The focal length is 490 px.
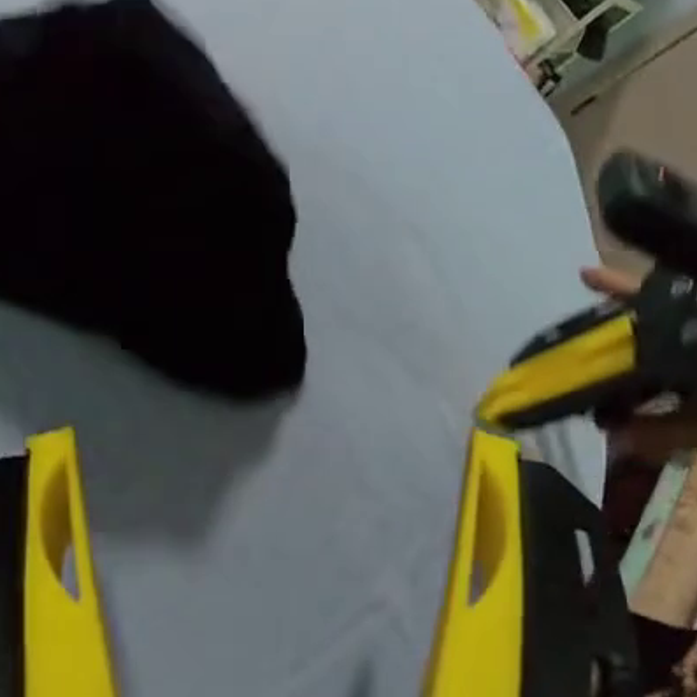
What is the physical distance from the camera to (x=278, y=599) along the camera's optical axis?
0.255m

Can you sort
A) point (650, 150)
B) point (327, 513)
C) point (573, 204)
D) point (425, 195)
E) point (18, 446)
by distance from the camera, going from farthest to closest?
point (650, 150) > point (573, 204) > point (425, 195) > point (327, 513) > point (18, 446)

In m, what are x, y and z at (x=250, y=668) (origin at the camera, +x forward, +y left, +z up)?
(0.234, 0.051, -0.177)

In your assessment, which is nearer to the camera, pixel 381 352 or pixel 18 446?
pixel 18 446

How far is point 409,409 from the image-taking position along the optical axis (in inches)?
13.40

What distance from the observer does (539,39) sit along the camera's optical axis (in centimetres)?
173.2

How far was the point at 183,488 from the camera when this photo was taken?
247 millimetres

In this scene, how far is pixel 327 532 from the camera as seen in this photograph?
283mm

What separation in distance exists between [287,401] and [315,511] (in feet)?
0.225

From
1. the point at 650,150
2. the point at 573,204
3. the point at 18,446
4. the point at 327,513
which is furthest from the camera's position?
the point at 650,150

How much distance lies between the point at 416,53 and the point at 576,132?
2.234 metres

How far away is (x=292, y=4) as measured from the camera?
0.430 metres

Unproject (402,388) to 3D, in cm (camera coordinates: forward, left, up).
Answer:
(34.3, -3.8, -2.7)

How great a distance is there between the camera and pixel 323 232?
34.7 cm

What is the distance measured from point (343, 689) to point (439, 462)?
166 mm

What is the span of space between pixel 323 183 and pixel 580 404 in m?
0.232

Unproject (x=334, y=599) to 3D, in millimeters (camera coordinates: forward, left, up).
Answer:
(272, 5, -150)

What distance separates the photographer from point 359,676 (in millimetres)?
265

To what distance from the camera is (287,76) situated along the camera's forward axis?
1.266ft

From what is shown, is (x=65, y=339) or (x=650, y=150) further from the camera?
(x=650, y=150)

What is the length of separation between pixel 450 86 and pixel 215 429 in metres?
0.450

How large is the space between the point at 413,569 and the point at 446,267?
23.4cm

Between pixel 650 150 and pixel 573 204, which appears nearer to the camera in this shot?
pixel 573 204
